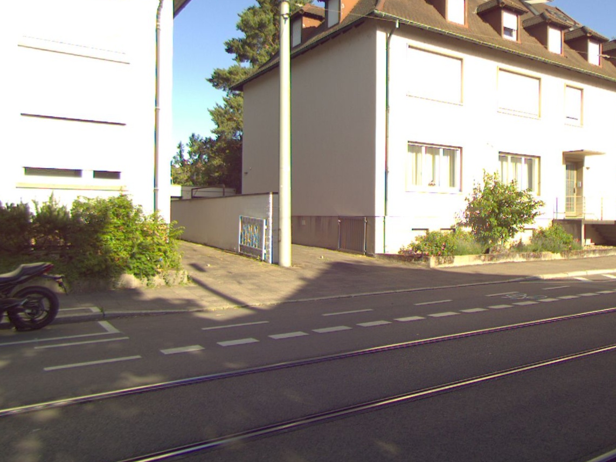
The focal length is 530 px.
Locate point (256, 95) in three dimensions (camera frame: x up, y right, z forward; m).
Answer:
(5.99, -2.31, 24.51)

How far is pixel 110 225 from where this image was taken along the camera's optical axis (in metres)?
11.2

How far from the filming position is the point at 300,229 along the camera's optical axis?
2112cm

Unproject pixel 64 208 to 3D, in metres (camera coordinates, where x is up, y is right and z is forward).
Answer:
(0.42, -4.65, 10.69)

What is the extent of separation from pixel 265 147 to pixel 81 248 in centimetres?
1344

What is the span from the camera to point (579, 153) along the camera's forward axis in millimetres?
22399

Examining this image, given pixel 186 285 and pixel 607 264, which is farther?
pixel 607 264

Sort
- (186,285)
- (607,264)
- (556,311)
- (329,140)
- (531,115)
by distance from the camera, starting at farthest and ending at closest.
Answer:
(531,115) → (329,140) → (607,264) → (186,285) → (556,311)

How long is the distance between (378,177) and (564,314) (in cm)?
968

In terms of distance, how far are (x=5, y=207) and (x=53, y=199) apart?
83 cm

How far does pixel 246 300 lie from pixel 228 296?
42 centimetres

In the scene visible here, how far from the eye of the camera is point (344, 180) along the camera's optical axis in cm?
1823

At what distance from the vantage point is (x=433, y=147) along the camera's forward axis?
18.7 metres

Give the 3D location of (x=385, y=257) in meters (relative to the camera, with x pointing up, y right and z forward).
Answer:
(-0.80, 2.40, 16.30)

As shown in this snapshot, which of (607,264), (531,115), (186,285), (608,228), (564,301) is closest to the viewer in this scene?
(564,301)

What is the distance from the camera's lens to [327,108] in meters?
19.2

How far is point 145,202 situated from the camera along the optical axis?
13436mm

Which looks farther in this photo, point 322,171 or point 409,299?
point 322,171

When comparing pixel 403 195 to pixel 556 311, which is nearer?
pixel 556 311

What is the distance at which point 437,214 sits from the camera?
1826 centimetres

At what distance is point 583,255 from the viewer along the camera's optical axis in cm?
1857

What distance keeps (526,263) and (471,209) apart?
3.71 metres

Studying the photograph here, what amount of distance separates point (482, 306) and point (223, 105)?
101 ft
